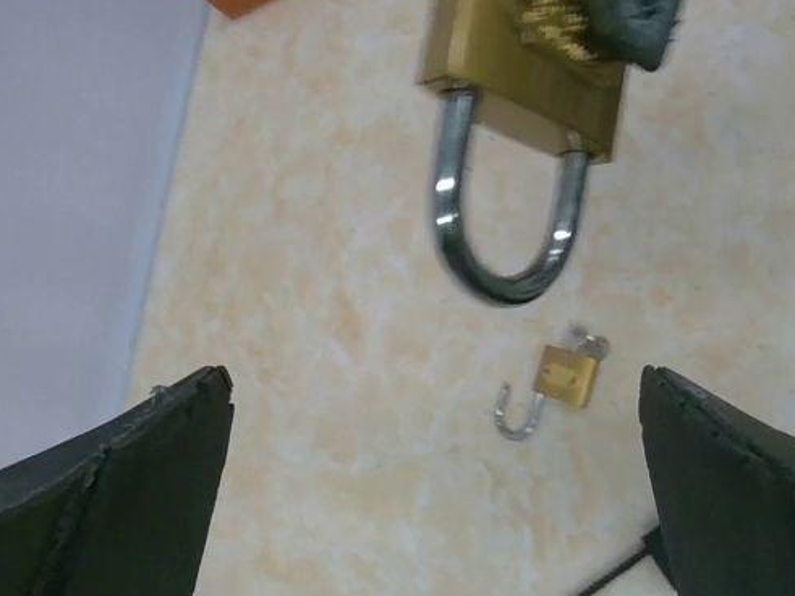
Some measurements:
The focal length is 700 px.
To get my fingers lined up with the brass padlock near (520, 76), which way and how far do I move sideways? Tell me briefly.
It's 1.2 centimeters right.
